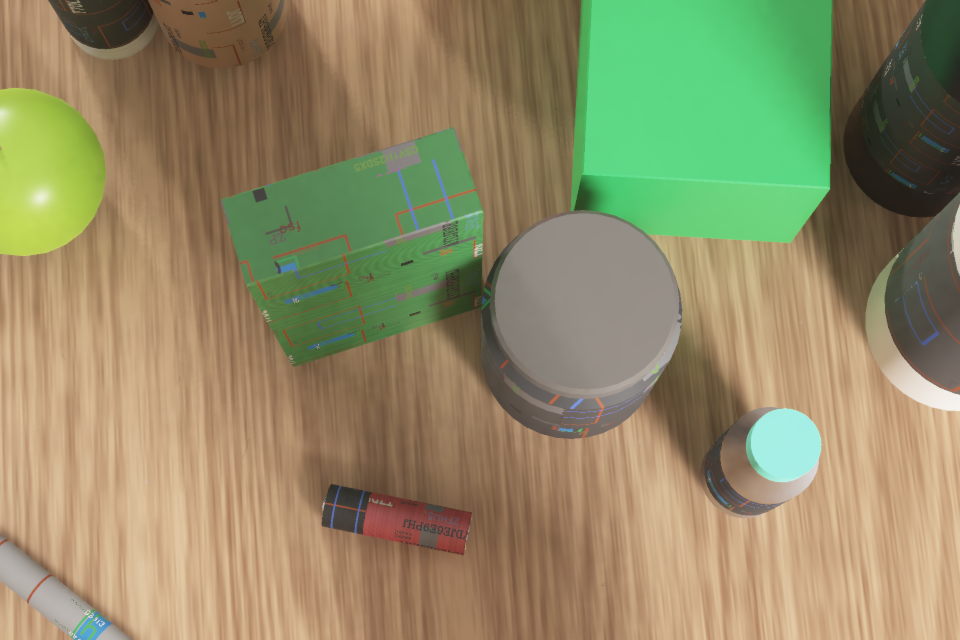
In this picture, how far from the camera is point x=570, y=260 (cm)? around 71.7 centimeters
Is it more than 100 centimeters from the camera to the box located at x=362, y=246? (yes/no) no
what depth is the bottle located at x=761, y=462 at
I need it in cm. around 70.3 centimeters
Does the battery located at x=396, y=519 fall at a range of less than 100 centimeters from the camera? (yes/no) yes
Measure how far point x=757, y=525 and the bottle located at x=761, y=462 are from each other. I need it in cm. around 11.5 centimeters
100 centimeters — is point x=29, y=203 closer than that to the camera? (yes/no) yes
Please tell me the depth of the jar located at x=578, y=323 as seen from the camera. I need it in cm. around 71.1 centimeters
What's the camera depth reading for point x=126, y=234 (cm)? around 83.9 centimeters
